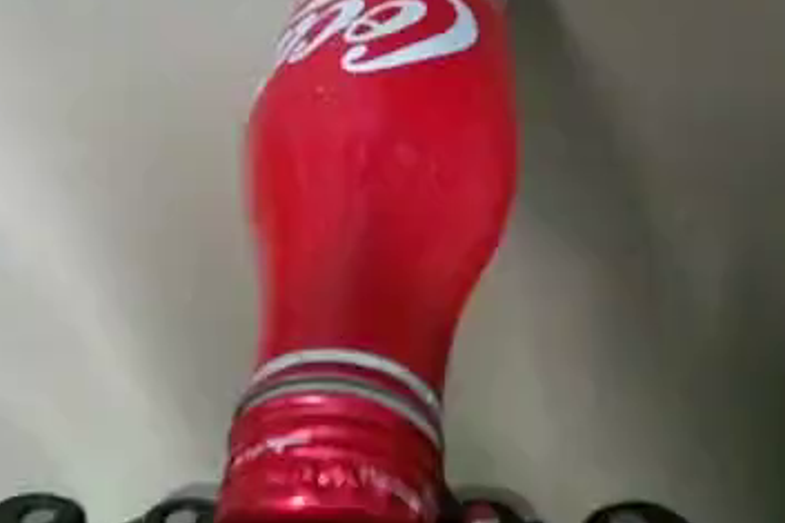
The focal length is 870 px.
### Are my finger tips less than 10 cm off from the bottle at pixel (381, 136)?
yes

